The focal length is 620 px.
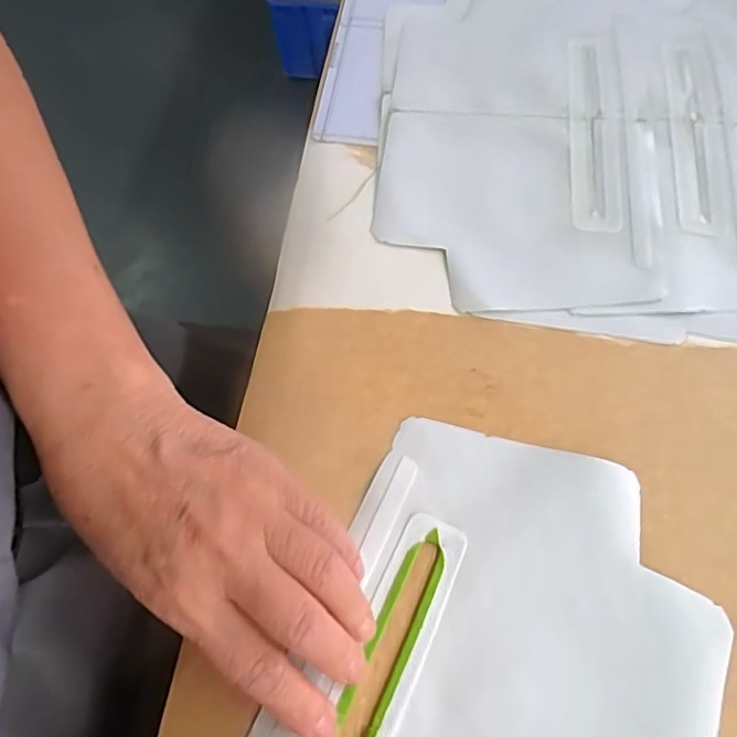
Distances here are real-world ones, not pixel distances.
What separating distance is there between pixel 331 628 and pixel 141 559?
0.255ft

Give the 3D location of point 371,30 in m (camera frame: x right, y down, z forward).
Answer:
(0.003, -0.259, 0.471)

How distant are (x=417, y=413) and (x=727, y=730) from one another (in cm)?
19.0

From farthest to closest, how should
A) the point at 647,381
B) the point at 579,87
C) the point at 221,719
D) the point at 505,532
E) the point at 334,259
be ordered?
the point at 579,87
the point at 334,259
the point at 647,381
the point at 505,532
the point at 221,719

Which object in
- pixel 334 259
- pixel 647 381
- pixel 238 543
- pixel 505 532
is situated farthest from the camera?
pixel 334 259

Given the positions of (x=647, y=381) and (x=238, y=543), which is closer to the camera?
(x=238, y=543)

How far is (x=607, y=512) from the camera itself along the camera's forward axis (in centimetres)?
29.3

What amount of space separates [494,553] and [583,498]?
0.051m

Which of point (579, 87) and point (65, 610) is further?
point (579, 87)

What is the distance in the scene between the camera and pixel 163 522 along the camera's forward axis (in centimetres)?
23.8

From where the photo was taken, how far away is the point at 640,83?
42.1 cm

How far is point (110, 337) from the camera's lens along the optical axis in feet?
0.858

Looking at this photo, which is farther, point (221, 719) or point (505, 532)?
point (505, 532)

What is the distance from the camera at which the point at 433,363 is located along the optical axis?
339mm

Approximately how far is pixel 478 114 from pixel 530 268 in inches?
5.21

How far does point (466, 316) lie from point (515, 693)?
189 mm

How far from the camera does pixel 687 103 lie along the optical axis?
1.329 ft

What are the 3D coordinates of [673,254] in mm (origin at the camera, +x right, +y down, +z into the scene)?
(181, -68, 360)

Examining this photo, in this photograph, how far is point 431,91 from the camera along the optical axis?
42.8 centimetres

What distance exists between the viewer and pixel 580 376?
0.331 m

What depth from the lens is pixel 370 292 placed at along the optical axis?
360 mm

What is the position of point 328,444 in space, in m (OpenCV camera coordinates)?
(-0.020, 0.038, 0.318)

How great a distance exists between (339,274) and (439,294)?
2.39 inches
